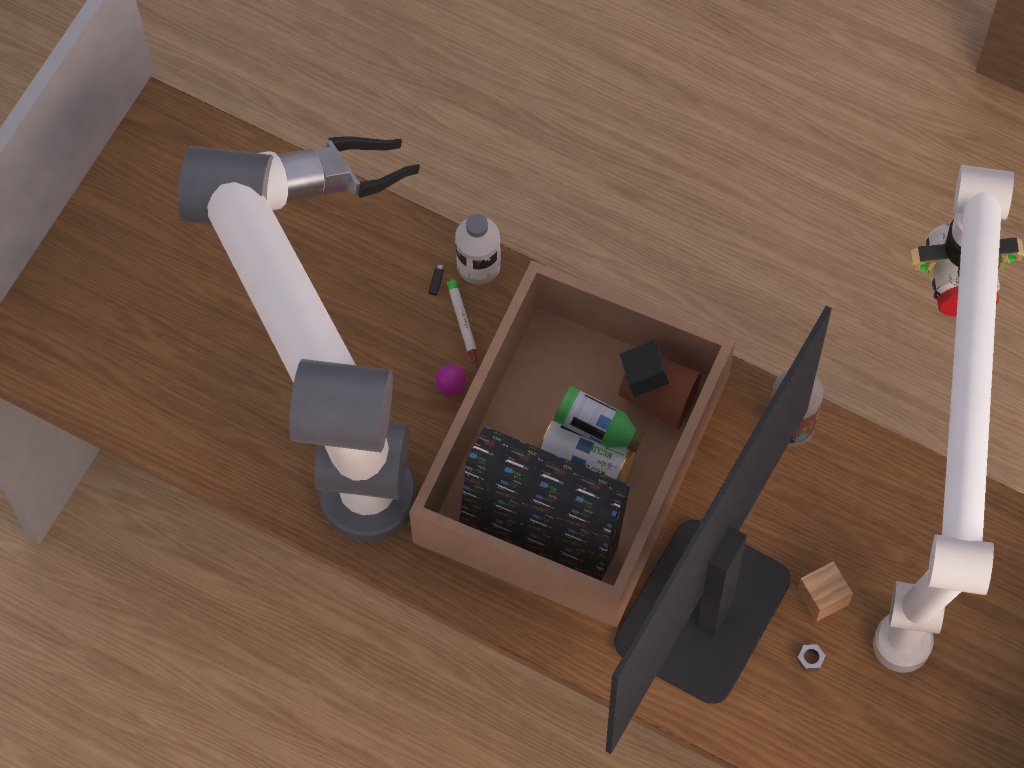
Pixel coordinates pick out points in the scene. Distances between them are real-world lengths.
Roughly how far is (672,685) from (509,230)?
126.2 cm

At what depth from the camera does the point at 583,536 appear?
357.2 centimetres

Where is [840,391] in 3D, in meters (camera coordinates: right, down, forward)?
(0.548, 0.013, 4.539)

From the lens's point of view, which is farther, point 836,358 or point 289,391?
point 836,358

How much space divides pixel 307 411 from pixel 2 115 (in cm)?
172.4

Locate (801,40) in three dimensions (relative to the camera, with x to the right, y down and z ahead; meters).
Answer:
(0.510, -0.606, 4.798)

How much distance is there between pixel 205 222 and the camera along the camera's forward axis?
356.5 cm

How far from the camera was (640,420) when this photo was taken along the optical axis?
12.307 feet

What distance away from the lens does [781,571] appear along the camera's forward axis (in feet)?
11.999

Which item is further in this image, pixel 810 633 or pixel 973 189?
pixel 810 633

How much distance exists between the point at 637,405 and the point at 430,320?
1.063 feet

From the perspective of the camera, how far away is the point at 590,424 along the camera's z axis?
3.632 meters

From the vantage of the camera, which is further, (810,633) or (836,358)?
(836,358)

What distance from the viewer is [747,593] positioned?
3646mm

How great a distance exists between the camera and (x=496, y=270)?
382.4cm

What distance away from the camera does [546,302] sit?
378.8cm

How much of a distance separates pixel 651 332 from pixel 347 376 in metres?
0.616
